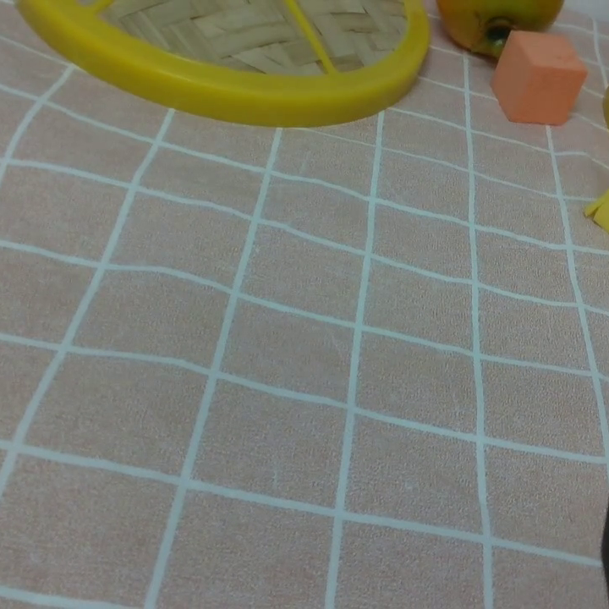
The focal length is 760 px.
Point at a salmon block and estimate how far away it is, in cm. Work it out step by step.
Position in the image: (538, 79)
Edge pixels: (521, 122), (556, 34)
Size in pixels = sqrt((556 - 521)^2 + (122 - 34)^2) = 95 px
Physical size ≈ 5.1 cm
Depth = focal length * physical size / size in pixels = 760 * 5.1 / 95 = 40.8 cm
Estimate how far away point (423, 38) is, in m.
0.423
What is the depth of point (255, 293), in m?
0.283
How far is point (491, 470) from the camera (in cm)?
25.8
